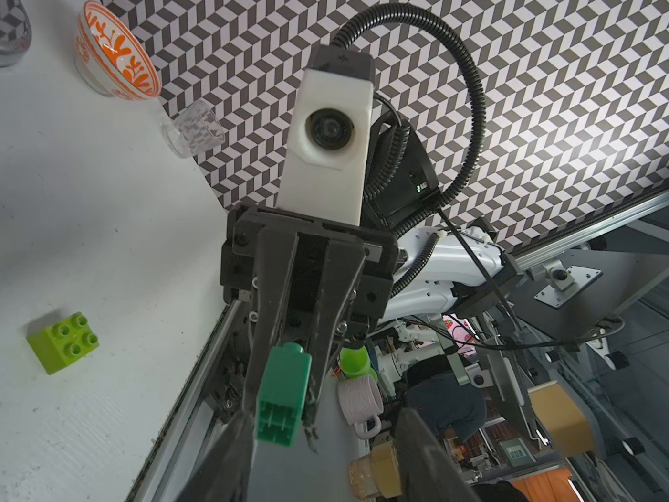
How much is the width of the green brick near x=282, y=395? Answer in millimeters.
about 17mm

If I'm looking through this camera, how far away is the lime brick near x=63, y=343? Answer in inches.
about 9.7in

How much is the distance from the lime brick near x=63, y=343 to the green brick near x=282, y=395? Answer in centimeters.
about 22.9cm

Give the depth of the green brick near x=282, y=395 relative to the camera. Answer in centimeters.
about 10.9cm

